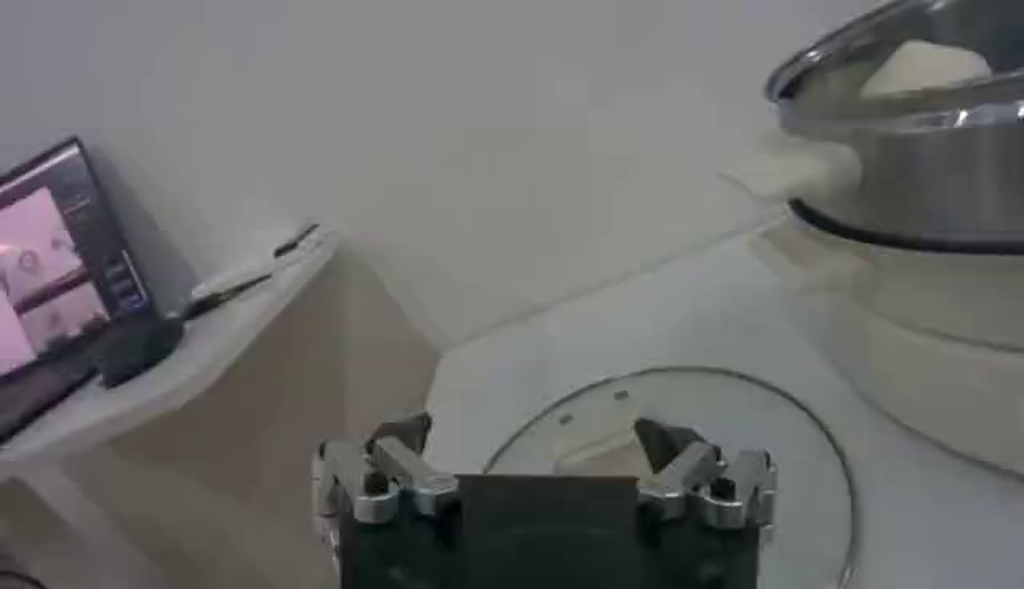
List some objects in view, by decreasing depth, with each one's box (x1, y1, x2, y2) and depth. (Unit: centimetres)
black laptop: [0, 138, 154, 443], 66.4 cm
glass pot lid: [488, 367, 858, 589], 30.2 cm
white electric steamer pot: [723, 0, 1024, 474], 23.9 cm

